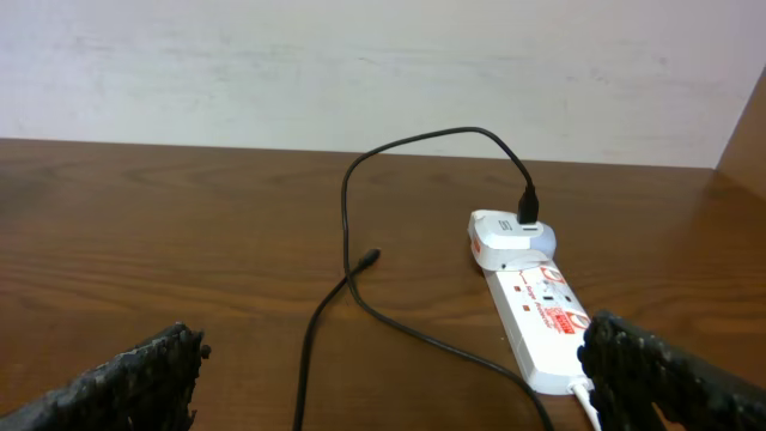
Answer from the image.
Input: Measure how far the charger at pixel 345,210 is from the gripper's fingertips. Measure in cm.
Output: around 36.9 centimeters
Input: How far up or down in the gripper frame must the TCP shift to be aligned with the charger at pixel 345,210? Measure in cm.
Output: 11.5 centimeters down
